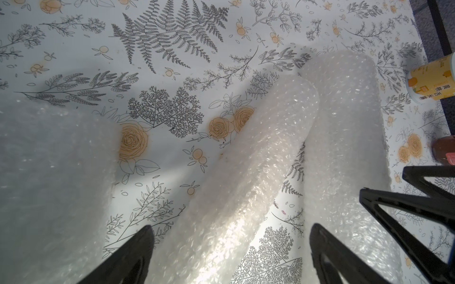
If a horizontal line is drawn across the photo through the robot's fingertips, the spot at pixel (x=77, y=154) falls above it.
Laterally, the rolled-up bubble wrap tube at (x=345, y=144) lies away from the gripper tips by 14 cm right.
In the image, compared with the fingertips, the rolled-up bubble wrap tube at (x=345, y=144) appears higher.
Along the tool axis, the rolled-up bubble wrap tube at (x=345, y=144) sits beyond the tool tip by 11 cm.
